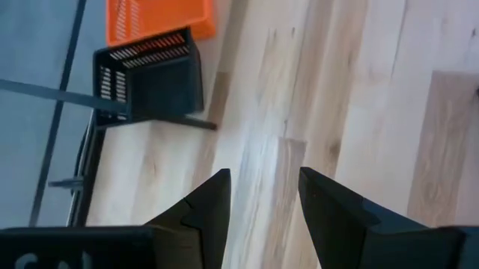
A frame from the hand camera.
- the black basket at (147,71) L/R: Left
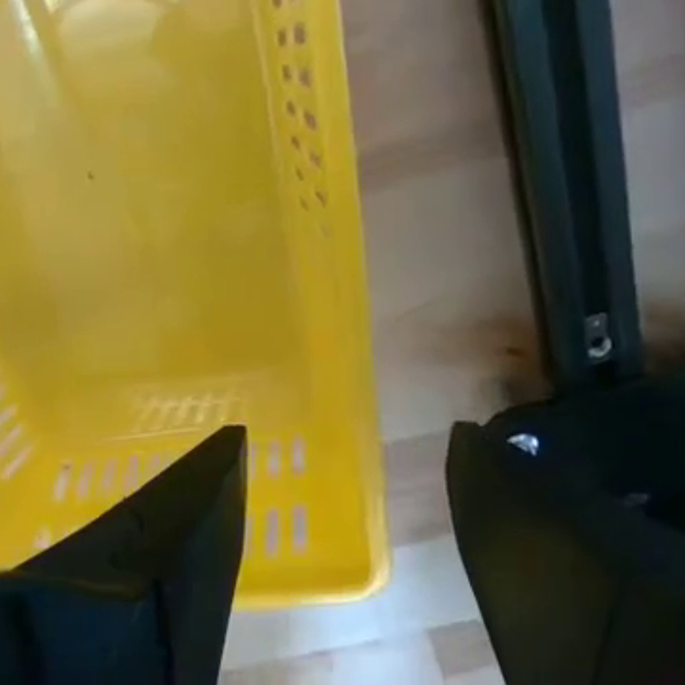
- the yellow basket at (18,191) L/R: Left
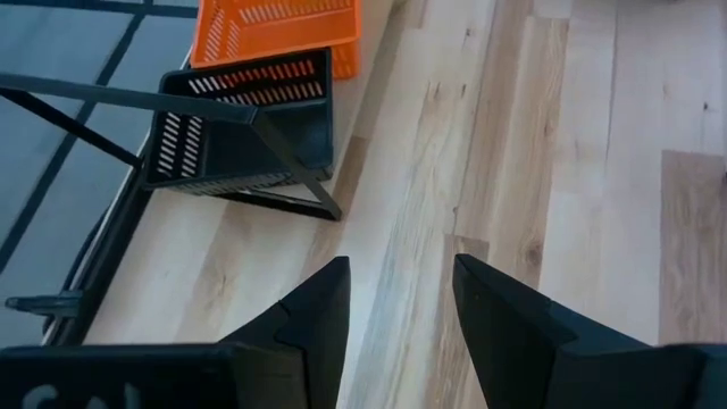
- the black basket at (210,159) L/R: Left
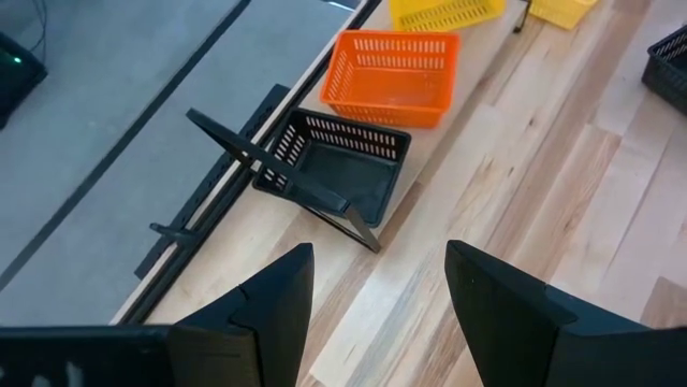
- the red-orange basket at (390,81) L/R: Right
